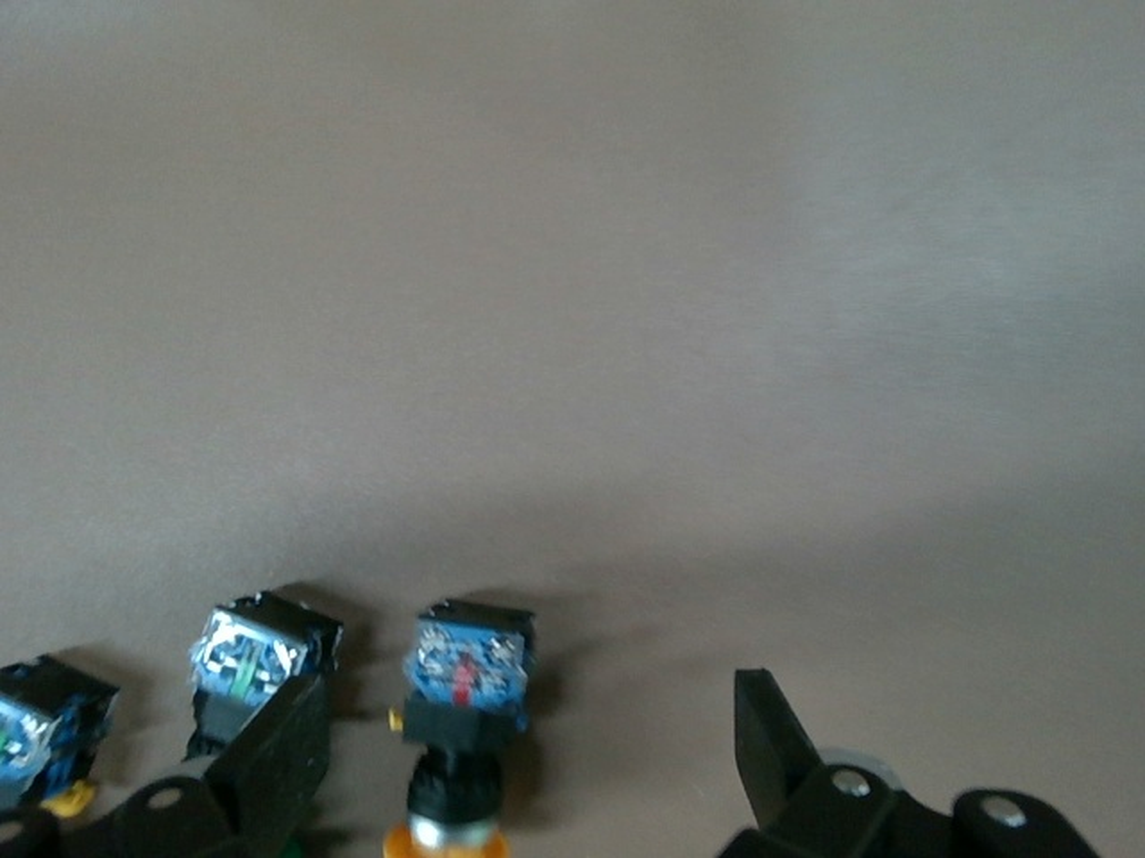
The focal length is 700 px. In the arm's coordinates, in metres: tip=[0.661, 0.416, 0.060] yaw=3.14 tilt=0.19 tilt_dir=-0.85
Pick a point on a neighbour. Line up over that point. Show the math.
Neighbour: at (247, 665)
Going straight down, the gripper lands at: (567, 617)
Offset right in the picture: about -0.095 m
Offset up in the picture: about -0.010 m
Picture right, in the arm's axes = (cos(yaw), sin(yaw)) = (cos(3.14), sin(3.14)) = (-1.000, 0.002)
Picture up, in the arm's axes = (-sin(yaw), cos(yaw)) = (-0.002, -1.000)
Move = offset right * picture right + offset up * picture up = -0.095 * (-1.000, 0.002) + (-0.010) * (-0.002, -1.000) = (0.095, 0.010) m
Target = tip + move = (0.661, 0.416) + (0.095, 0.010) = (0.756, 0.426) m
Length of the move = sqrt(0.095^2 + 0.010^2) = 0.096 m
Lined up before moving (within 0.02 m)? 0.096 >= 0.02, so no
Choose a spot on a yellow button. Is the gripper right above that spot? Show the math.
Yellow button: at (396, 721)
Going straight down, the gripper lands at: (567, 617)
Offset right in the picture: about -0.051 m
Offset up in the picture: about -0.028 m
Picture right, in the arm's axes = (cos(yaw), sin(yaw)) = (cos(3.14), sin(3.14)) = (-1.000, 0.002)
Picture up, in the arm's axes = (-sin(yaw), cos(yaw)) = (-0.002, -1.000)
Move = offset right * picture right + offset up * picture up = -0.051 * (-1.000, 0.002) + (-0.028) * (-0.002, -1.000) = (0.051, 0.028) m
Target = tip + move = (0.661, 0.416) + (0.051, 0.028) = (0.712, 0.444) m
Length of the move = sqrt(0.051^2 + 0.028^2) = 0.058 m
Lined up (within 0.02 m)? 0.058 >= 0.02, so no
